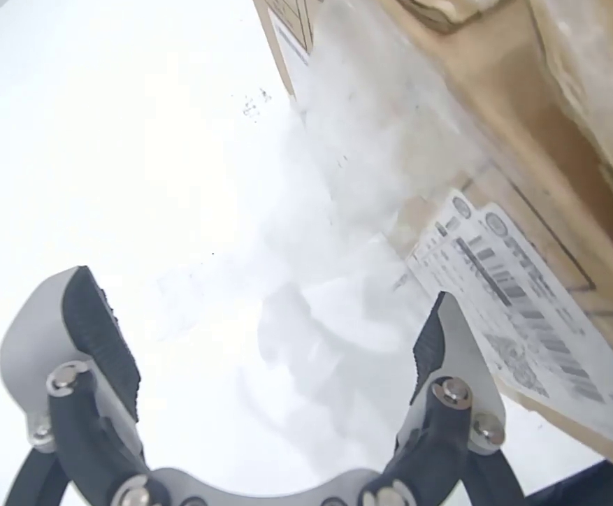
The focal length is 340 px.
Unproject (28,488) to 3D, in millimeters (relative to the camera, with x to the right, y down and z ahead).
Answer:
(-63, 54, 62)

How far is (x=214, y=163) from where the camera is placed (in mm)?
251

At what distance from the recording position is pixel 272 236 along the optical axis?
9.36 inches

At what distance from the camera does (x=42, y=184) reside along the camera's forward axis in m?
0.271

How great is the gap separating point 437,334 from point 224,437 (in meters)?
0.183

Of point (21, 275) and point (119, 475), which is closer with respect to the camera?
point (119, 475)

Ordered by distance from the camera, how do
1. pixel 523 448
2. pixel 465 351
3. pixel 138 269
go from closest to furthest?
pixel 465 351 < pixel 523 448 < pixel 138 269

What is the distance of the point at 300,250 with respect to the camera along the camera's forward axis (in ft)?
0.766

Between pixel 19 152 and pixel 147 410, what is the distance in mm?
264

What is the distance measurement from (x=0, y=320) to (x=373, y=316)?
0.321 metres

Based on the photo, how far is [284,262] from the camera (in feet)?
0.768

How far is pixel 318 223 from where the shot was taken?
235mm

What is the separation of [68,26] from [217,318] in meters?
0.309

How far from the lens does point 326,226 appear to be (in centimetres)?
23.3

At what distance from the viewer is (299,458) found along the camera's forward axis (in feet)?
0.704

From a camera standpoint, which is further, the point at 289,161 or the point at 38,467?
the point at 289,161

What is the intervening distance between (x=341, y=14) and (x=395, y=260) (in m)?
0.157

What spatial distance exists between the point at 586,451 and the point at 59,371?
27.2 centimetres

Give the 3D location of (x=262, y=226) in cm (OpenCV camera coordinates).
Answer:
(-3.1, -1.9, 24.0)

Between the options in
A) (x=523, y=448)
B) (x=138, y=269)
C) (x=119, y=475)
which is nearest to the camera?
(x=119, y=475)

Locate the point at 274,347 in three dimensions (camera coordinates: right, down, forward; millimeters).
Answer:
(-22, 65, 227)

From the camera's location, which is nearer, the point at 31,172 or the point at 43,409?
the point at 43,409

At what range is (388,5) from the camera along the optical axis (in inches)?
2.87
